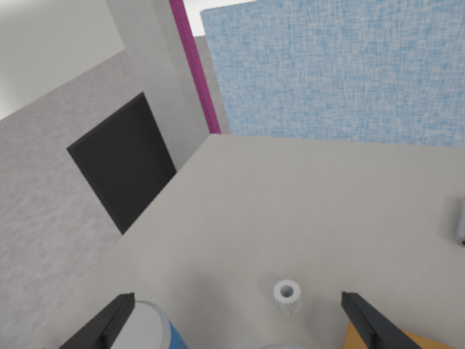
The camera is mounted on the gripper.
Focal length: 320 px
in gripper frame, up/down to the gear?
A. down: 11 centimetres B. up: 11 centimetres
A
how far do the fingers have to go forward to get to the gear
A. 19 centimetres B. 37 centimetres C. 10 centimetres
A
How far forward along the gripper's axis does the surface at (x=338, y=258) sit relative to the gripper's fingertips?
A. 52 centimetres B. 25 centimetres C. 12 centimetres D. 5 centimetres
B
